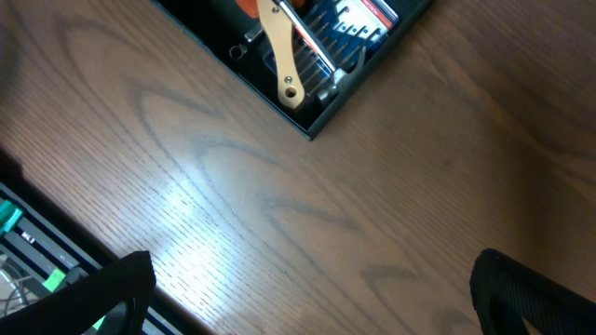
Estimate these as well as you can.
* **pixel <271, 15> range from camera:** 29.3 centimeters
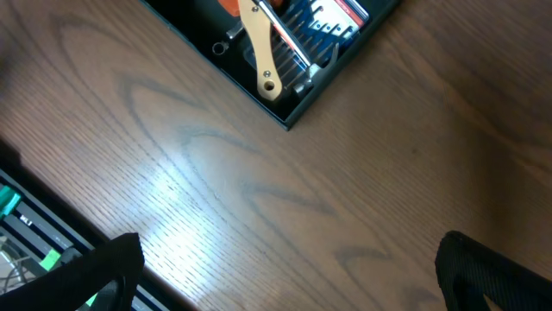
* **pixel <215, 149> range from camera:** 33.4 centimeters
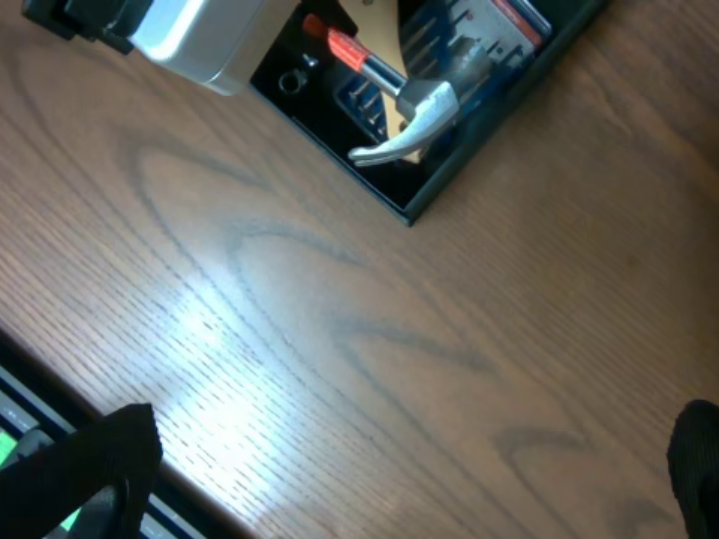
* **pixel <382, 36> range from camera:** 28.7 centimeters
